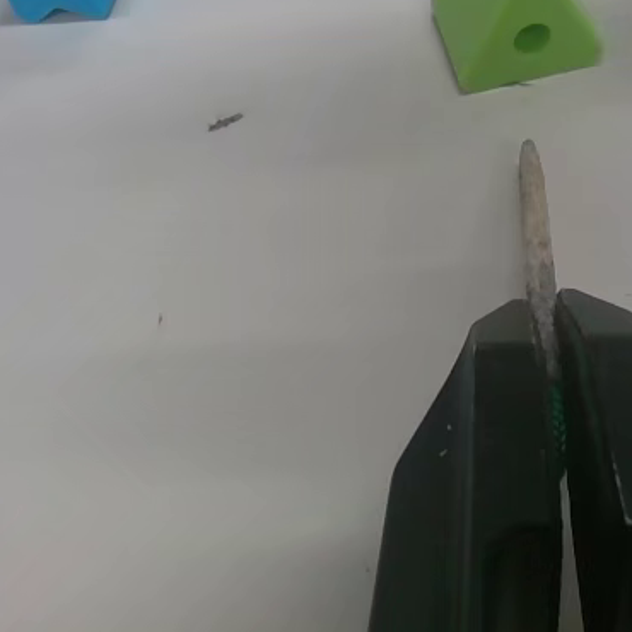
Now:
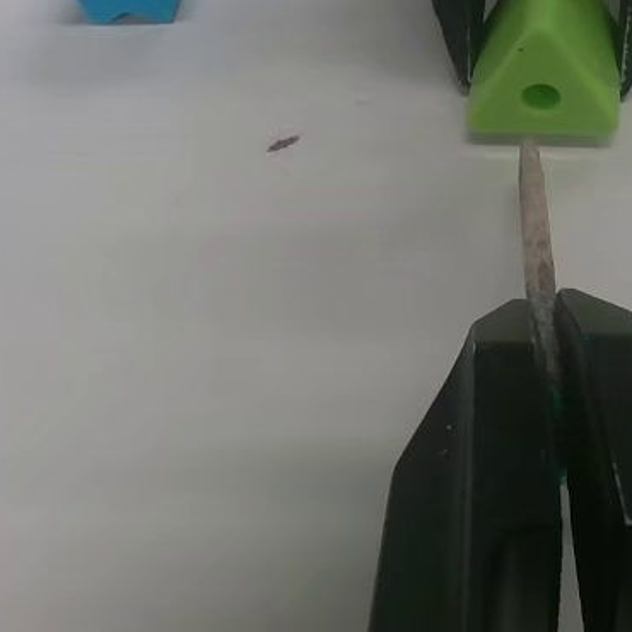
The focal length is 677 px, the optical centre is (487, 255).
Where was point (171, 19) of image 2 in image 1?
[107, 15]
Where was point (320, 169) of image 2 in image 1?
[270, 142]
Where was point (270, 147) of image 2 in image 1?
[211, 127]
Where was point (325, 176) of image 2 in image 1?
[275, 148]
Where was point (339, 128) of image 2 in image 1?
[289, 103]
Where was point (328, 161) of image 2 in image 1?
[279, 134]
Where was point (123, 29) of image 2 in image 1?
[56, 27]
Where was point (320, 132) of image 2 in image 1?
[269, 107]
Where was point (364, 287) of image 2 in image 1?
[322, 250]
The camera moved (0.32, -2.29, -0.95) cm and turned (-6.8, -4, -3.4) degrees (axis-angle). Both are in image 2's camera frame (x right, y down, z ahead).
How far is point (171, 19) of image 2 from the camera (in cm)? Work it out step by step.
Same point in image 1: (107, 15)
Lens distortion: small
Without the rotation = (107, 15) rotated by (6.8, 4, 3.4) degrees = (166, -91)
Parallax in y = -91 - 19 = -110 px
Pixels from centre = -91 - 255 = -346 px
Depth = (focal length × move down - pixels from centre × move ahead) / parallax = (677 × (-2.29) - (-346) × (-0.95)) / (-110) = (-1550.33 - 328.7) / (-110) = -1879.03 / (-110) = 17.1 cm
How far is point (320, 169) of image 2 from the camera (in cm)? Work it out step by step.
Same point in image 1: (270, 142)
Lens distortion: small
Without the rotation = (270, 142) rotated by (6.8, 4, 3.4) degrees = (325, 49)
Parallax in y = 49 - 169 = -120 px
Pixels from centre = 49 - 255 = -206 px
Depth = (focal length × move down - pixels from centre × move ahead) / parallax = (677 × (-2.29) - (-206) × (-0.95)) / (-120) = (-1550.33 - 195.7) / (-120) = -1746.03 / (-120) = 14.6 cm
